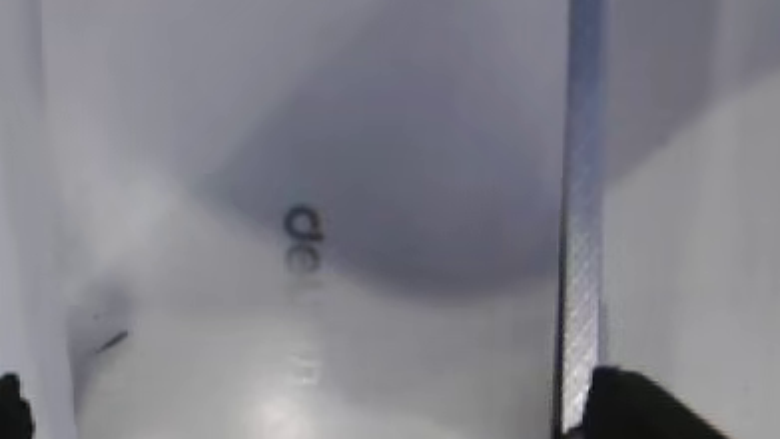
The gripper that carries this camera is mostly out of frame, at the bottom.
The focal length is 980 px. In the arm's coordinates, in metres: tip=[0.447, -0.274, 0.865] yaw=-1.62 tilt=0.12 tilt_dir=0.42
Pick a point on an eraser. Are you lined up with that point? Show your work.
Eraser: at (308, 226)
Spot straight below the gripper: (303, 427)
Offset right in the picture ≈ 0.001 m
Offset up in the picture ≈ 0.026 m
Picture right, in the arm's axes = (cos(yaw), sin(yaw)) = (cos(-1.62), sin(-1.62)) = (-0.049, -0.999)
Picture up, in the arm's axes = (-sin(yaw), cos(yaw)) = (0.999, -0.049)
Move = offset right × picture right + offset up × picture up = 0.001 × (-0.049, -0.999) + 0.026 × (0.999, -0.049) = (0.026, -0.002) m
Goal = tip + move = (0.447, -0.274) + (0.026, -0.002) = (0.473, -0.276) m
Length of the move = √(0.026² + (-0.002)²) = 0.026 m
Lined up (within 0.02 m)? 0.026 ≥ 0.02, so no
